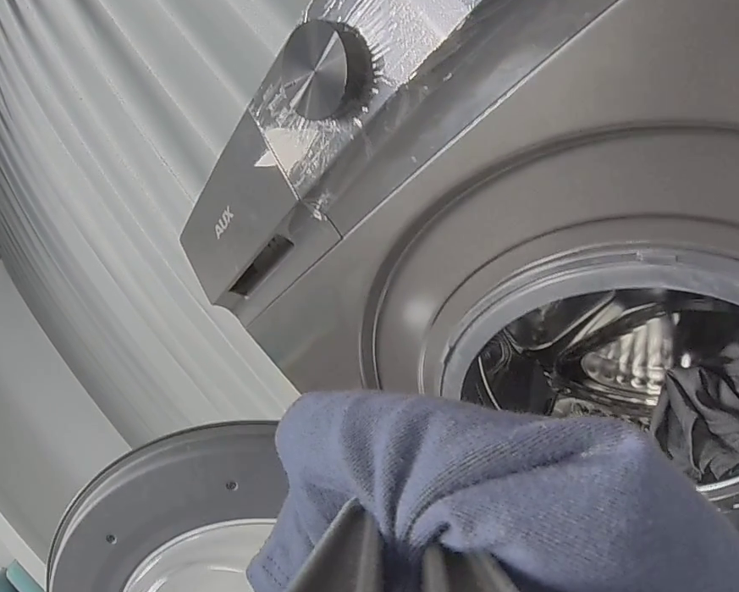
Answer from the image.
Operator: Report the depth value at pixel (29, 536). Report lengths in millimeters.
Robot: 2473 mm
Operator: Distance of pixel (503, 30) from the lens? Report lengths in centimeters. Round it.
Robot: 18 cm
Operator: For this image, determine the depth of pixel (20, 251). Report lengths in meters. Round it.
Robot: 2.59 m
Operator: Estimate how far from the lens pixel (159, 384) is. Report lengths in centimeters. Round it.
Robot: 211 cm
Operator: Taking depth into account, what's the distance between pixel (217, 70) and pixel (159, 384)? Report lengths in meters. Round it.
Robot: 1.69 m
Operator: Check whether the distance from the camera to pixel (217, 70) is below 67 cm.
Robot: no
